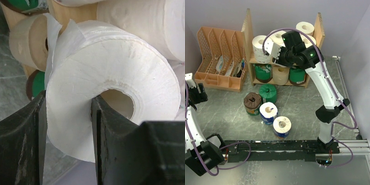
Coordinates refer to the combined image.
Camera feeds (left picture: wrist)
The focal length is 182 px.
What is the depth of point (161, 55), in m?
0.124
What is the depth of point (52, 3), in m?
0.208
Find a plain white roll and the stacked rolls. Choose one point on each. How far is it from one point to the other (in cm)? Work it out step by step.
Plain white roll: at (126, 69), depth ≈ 12.4 cm
Stacked rolls: at (168, 15), depth ≈ 16.9 cm
Gap in the image plane ≈ 7.3 cm
Depth gap = 16.9 - 12.4 = 4.5 cm
Total distance = √(gap in the image plane² + depth gap²) = √(7.3² + 4.5²) = 8.6 cm
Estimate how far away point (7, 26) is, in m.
0.444
